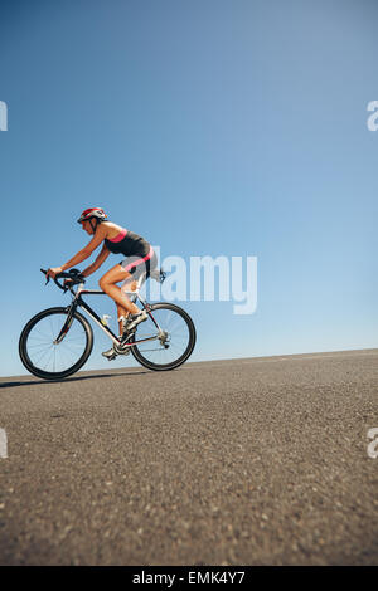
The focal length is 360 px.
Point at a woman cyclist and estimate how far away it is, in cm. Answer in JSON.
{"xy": [117, 272], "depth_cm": 321.5}
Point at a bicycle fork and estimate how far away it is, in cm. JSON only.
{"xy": [66, 323], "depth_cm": 323.0}
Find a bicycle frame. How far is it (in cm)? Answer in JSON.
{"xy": [97, 318], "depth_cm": 327.3}
